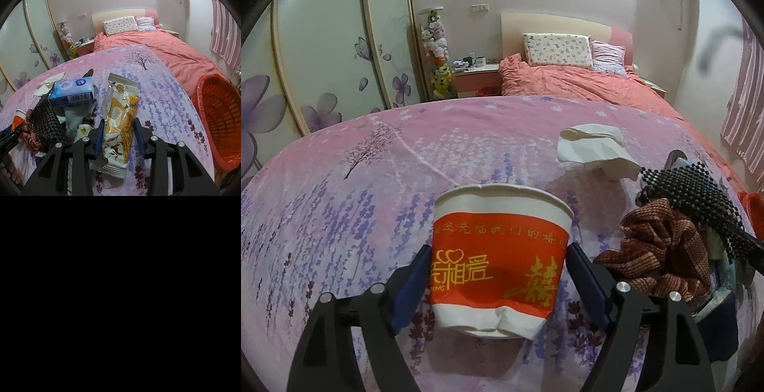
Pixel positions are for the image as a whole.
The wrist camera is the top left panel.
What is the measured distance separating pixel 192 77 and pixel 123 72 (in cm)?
60.5

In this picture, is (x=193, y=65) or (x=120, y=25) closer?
(x=193, y=65)

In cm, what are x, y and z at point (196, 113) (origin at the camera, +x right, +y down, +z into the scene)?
(13.0, 2.5, 11.8)

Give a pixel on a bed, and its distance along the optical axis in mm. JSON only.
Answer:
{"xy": [165, 50], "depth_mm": 854}

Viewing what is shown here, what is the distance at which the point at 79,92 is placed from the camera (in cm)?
12.6

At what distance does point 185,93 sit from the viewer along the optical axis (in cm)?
14.7

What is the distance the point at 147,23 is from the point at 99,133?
7.394 feet

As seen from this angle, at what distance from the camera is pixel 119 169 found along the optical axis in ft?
0.27

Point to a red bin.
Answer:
(218, 120)

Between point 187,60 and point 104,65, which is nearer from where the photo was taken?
point 104,65

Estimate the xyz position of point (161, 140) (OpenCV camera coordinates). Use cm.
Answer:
(3.6, 3.7, 7.0)

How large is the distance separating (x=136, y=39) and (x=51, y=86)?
1393mm

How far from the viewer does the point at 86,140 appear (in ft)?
0.24

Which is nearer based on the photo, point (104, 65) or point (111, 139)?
point (111, 139)

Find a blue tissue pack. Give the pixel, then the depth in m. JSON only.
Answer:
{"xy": [72, 92], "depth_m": 0.125}

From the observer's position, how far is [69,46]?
1.61 meters

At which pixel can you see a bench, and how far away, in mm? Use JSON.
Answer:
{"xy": [173, 96], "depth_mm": 147}

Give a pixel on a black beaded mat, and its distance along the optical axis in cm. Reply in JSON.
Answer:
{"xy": [45, 123], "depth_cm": 9.1}

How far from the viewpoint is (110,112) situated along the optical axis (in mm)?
122

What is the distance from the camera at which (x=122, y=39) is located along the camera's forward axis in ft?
4.07

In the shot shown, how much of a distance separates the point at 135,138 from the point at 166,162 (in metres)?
0.07

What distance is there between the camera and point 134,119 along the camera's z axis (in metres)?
0.12
